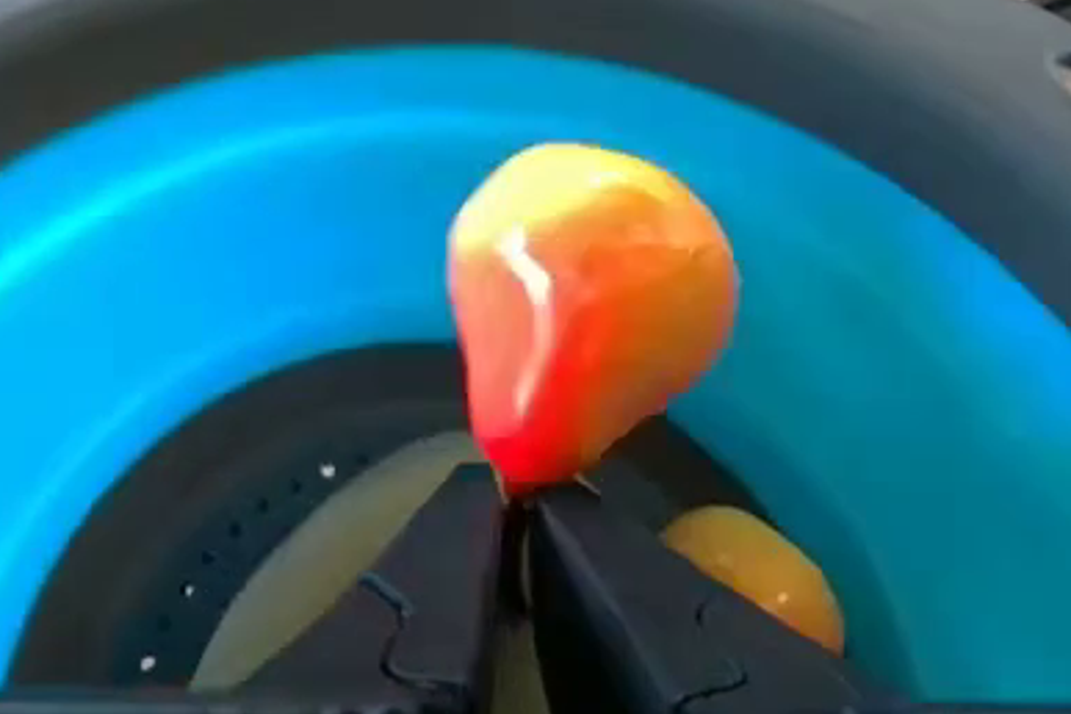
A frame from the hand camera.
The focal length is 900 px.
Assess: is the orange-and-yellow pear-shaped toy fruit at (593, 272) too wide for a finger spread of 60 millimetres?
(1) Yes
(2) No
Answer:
(2)
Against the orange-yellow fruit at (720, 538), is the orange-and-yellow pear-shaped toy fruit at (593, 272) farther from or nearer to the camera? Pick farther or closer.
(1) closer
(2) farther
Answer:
(1)
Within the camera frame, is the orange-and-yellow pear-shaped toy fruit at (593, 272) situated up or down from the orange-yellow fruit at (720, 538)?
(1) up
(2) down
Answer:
(1)
